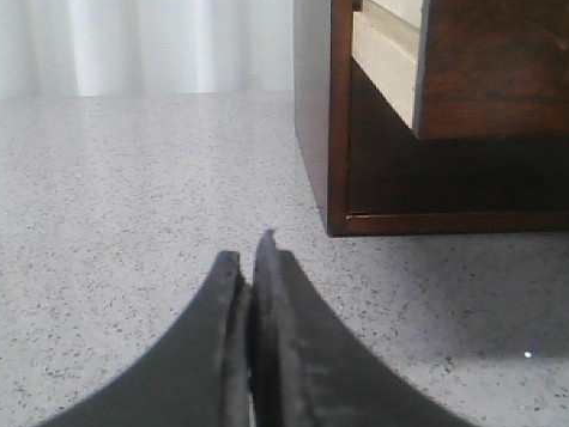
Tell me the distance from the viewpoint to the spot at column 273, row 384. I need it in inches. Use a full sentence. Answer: From the viewpoint of this photo, the spot at column 273, row 384 is 3.4in away.
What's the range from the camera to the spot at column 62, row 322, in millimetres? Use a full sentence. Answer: The z-distance from the camera to the spot at column 62, row 322 is 298mm.
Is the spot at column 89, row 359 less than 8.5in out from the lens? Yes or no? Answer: No.
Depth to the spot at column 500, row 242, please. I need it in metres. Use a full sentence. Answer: The spot at column 500, row 242 has a depth from the camera of 0.371m.
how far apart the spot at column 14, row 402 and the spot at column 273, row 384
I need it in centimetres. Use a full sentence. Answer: The estimated distance from the spot at column 273, row 384 to the spot at column 14, row 402 is 20.2cm.
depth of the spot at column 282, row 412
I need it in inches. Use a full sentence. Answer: From where the picture was taken, the spot at column 282, row 412 is about 3.0in away.
